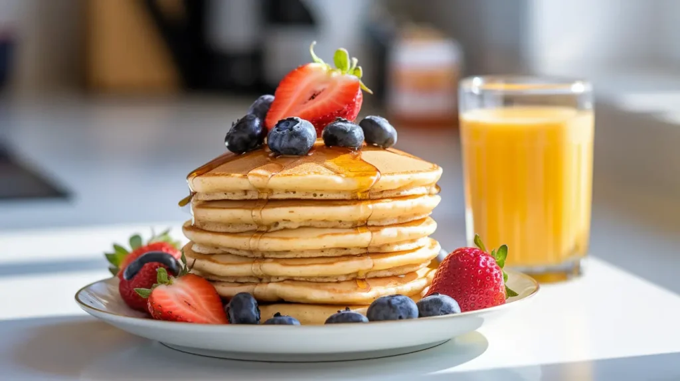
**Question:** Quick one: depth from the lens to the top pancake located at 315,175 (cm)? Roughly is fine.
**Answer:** That's 63 centimeters.

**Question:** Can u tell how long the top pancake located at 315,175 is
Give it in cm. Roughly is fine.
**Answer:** About 11 centimeters, I think.

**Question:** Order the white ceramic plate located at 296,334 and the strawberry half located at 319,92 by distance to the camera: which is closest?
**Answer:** That would be the white ceramic plate.

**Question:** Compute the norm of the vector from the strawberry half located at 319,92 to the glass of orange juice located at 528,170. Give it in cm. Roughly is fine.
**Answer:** Around 17 centimeters, point to point.

